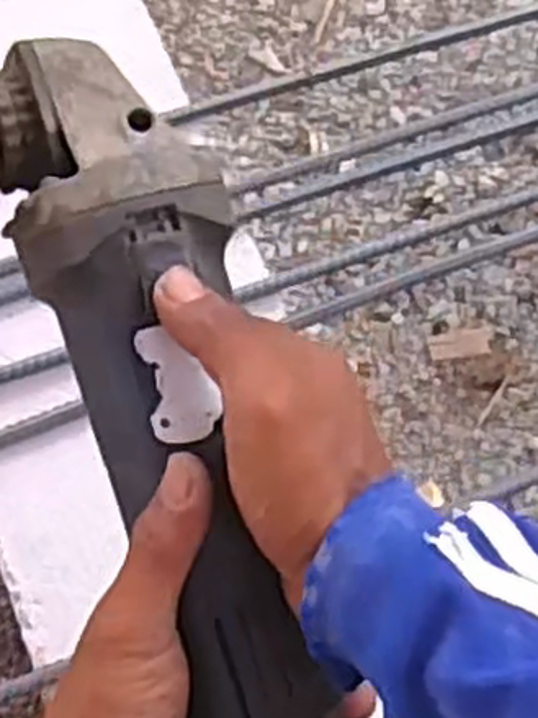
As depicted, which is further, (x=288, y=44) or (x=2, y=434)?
(x=288, y=44)

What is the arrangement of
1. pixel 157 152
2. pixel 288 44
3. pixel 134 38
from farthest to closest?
pixel 288 44 → pixel 134 38 → pixel 157 152

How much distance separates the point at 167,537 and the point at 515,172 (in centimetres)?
52.2

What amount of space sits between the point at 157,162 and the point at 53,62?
1.95 inches

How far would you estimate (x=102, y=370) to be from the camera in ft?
1.231

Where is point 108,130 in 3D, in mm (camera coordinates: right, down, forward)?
(-54, -77, 369)

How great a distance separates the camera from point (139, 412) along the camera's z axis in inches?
14.70

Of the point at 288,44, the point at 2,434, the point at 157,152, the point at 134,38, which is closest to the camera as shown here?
the point at 157,152

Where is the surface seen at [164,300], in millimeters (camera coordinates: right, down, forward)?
(-34, -19, 359)

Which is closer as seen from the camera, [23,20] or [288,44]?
[23,20]

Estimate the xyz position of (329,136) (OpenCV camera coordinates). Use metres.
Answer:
(0.044, -0.162, 0.798)

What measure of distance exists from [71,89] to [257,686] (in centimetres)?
21.0

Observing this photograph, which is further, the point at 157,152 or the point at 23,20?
the point at 23,20

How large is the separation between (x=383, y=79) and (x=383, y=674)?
0.571 m

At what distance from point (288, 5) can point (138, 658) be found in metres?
0.600

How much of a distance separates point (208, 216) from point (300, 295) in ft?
1.218

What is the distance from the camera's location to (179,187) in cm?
37.2

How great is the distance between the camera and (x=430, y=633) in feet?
1.034

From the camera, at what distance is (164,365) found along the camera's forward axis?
0.373 meters

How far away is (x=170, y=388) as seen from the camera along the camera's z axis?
14.66 inches

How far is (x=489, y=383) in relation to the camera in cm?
74.5

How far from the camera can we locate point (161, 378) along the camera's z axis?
37.3 centimetres

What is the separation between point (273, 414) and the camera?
13.14 inches
